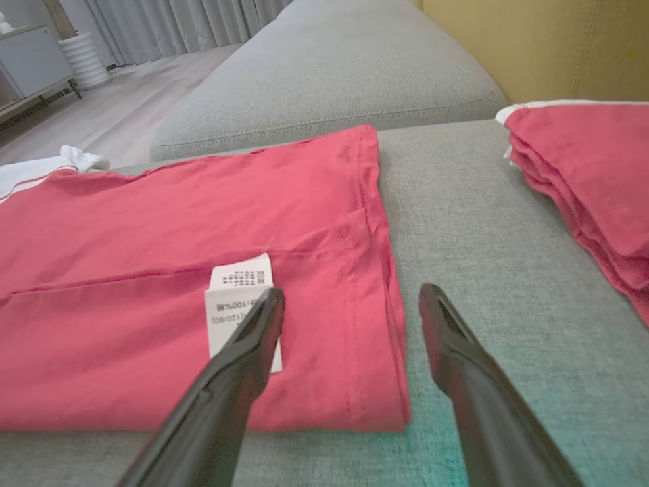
> Can you see the label?
Yep.
> Is point (21, 81) located more distant from the camera compared to point (582, 132)?
Yep.
> Compute the depth of point (270, 239) in camera coordinates. Give it in centimetres.
18.2
> What distance is the yellow backrest from the camera at? Give it in centimetres.
34.9
